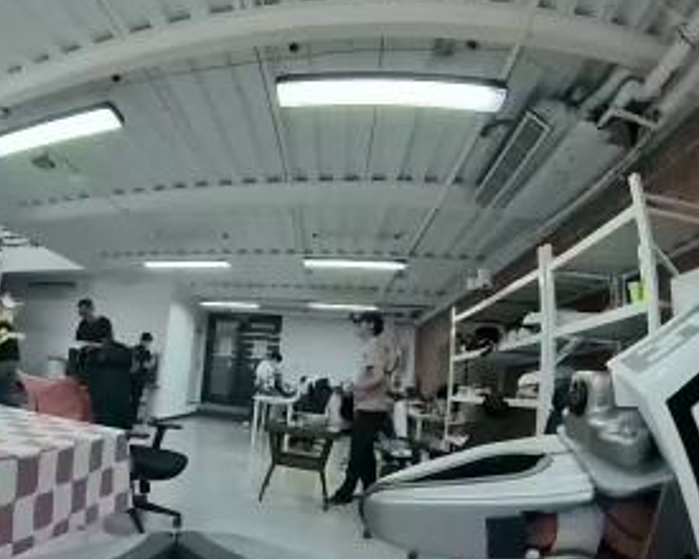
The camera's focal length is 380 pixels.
Question: Next: the spot at pixel (x=123, y=8) or the spot at pixel (x=352, y=222), which is closer to the camera?
Answer: Looking at the spot at pixel (x=123, y=8) and the spot at pixel (x=352, y=222), the camera sits closer to the spot at pixel (x=123, y=8).

Question: What is the distance between the camera and the spot at pixel (x=324, y=240)? Round it.
Answer: The range from the camera to the spot at pixel (x=324, y=240) is 17 feet.

Question: Say which is more distant from the camera: the spot at pixel (x=476, y=240) or the spot at pixel (x=242, y=138).
Answer: Seen from the camera, of the spot at pixel (x=476, y=240) and the spot at pixel (x=242, y=138) the further one is the spot at pixel (x=476, y=240).

Question: distance from camera to the spot at pixel (x=57, y=527)? Round it.
Answer: The camera sees the spot at pixel (x=57, y=527) at a depth of 2 feet.

Question: Report the depth value at the spot at pixel (x=336, y=110). Round it.
Answer: The spot at pixel (x=336, y=110) is at a depth of 9 feet.

